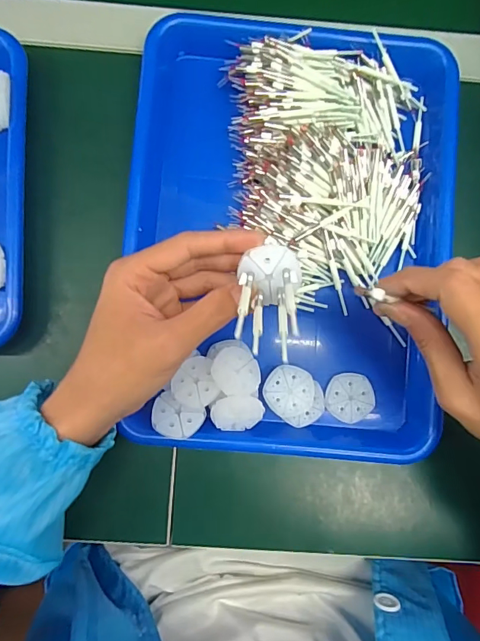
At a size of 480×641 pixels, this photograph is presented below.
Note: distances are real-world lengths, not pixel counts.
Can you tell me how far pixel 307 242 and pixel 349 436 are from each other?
15.7 cm

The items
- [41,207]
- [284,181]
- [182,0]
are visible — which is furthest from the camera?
[182,0]

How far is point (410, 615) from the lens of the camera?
0.336 meters

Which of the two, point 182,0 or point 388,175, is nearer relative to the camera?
point 388,175

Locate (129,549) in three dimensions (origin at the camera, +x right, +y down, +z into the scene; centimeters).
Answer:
(-10.4, 21.7, 40.9)

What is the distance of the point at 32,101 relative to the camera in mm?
349

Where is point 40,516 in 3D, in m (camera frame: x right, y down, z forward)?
(-0.111, 0.109, 0.241)

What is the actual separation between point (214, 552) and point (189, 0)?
129.0cm

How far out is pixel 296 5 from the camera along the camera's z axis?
1.184 meters

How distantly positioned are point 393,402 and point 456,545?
5.27 inches

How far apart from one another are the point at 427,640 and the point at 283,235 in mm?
311

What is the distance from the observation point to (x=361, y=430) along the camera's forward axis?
1.124ft

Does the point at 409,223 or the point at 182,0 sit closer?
the point at 409,223

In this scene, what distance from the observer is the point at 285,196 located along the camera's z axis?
321mm

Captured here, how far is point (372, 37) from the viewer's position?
1.095ft

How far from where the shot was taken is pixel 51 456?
243mm

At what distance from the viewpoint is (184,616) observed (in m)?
0.365

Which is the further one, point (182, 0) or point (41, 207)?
point (182, 0)

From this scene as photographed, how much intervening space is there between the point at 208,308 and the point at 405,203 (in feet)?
0.646

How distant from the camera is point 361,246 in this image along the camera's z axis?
1.128 ft

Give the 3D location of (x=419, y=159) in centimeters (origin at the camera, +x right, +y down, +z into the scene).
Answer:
(14.7, -13.2, 35.6)

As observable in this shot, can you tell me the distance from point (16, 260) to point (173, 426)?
0.170 m

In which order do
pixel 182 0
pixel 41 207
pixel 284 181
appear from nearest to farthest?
pixel 284 181
pixel 41 207
pixel 182 0
